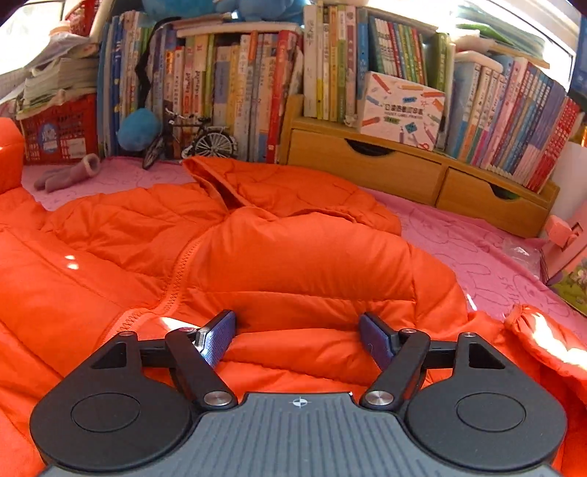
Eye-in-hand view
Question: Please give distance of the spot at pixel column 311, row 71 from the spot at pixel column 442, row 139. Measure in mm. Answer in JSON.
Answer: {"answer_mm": 236}

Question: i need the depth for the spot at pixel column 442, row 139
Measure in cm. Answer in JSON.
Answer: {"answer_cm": 37.3}

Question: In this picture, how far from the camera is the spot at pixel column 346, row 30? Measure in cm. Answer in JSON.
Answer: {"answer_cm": 32.1}

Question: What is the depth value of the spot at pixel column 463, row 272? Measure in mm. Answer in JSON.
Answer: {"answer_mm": 277}

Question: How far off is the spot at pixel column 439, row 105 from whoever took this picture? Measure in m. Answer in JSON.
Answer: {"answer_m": 0.313}

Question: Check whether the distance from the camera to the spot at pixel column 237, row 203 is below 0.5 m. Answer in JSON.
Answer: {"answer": true}

